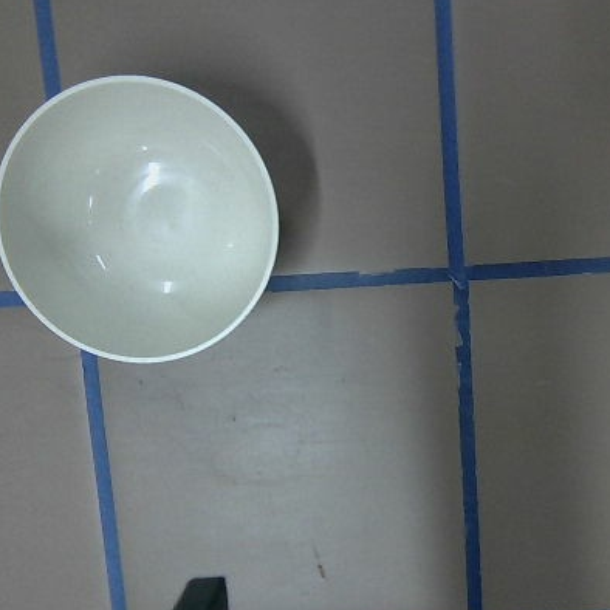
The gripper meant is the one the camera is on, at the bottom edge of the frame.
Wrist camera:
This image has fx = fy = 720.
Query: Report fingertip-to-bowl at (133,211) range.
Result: around 14.2 inches
